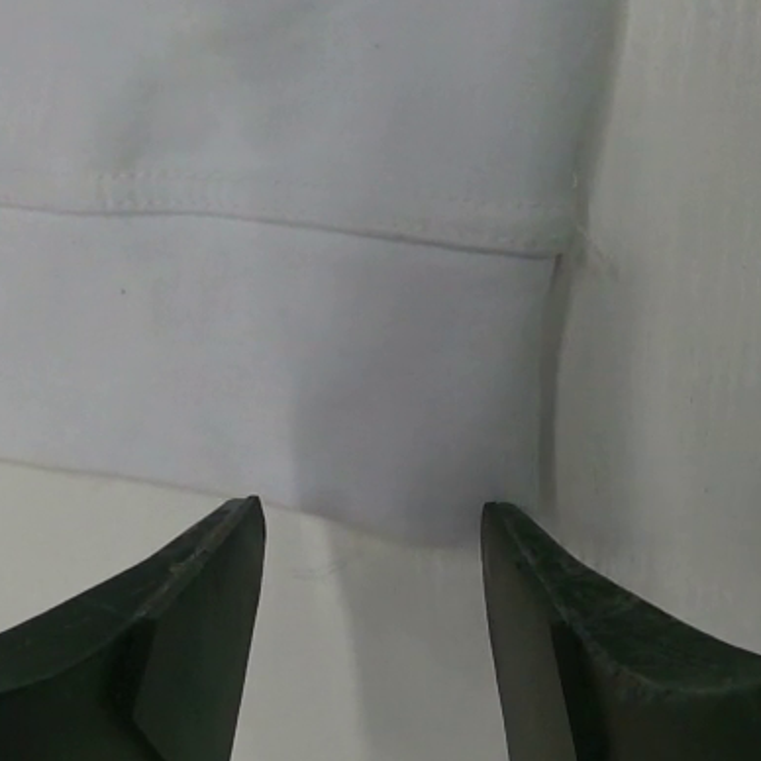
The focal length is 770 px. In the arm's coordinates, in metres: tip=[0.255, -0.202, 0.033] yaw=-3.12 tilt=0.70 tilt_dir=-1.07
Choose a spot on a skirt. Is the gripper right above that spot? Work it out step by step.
Skirt: at (159, 322)
Spot straight below the gripper: (405, 482)
Offset right in the image ≈ -0.058 m
Offset up in the image ≈ 0.033 m
Image right, in the arm's axes = (cos(yaw), sin(yaw)) = (cos(-3.12), sin(-3.12)) = (-1.000, -0.022)
Image up, in the arm's axes = (-sin(yaw), cos(yaw)) = (0.022, -1.000)
Move = offset right · image right + offset up · image up = -0.058 · (-1.000, -0.022) + 0.033 · (0.022, -1.000) = (0.059, -0.032) m
Target = tip + move = (0.255, -0.202) + (0.059, -0.032) = (0.314, -0.234) m
Length of the move = √(0.059² + (-0.032)²) = 0.067 m
Lined up (within 0.02 m)? 0.067 ≥ 0.02, so no
